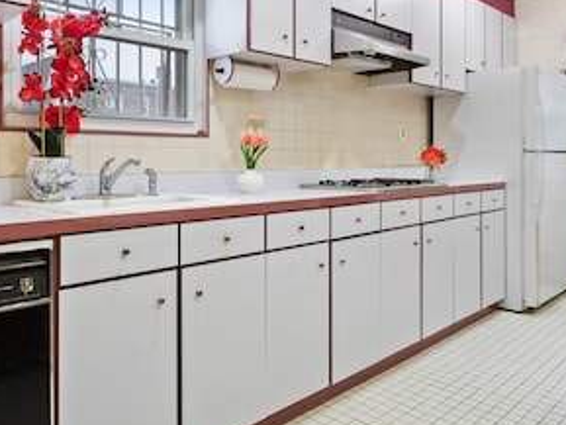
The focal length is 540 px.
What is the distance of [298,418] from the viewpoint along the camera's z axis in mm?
2473

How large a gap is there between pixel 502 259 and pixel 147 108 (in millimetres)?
2771

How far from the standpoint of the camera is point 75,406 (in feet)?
5.55

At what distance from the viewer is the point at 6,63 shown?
78.2 inches

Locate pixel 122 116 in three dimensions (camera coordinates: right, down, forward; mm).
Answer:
(-703, -432, 2381)

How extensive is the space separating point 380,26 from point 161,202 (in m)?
1.85

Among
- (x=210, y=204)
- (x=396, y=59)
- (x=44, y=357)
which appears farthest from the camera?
(x=396, y=59)

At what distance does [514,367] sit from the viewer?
296cm

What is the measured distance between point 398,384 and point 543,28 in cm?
342

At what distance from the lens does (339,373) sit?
2616 millimetres

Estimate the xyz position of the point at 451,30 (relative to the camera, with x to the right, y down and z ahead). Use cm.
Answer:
(123, -133, 377)

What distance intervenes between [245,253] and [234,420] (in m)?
0.62

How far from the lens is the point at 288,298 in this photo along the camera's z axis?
2.31m

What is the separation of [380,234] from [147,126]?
49.9 inches

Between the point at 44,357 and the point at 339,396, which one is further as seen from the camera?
the point at 339,396

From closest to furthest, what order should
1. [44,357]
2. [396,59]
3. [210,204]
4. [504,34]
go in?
[44,357], [210,204], [396,59], [504,34]

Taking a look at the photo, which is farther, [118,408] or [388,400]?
[388,400]

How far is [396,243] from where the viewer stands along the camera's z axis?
290 cm

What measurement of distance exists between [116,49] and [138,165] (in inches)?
20.9

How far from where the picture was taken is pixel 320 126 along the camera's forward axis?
3313 mm

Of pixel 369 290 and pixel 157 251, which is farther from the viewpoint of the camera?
pixel 369 290

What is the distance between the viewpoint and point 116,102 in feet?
7.82

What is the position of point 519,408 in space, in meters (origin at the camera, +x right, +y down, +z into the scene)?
(1.06, 0.86, 2.50)
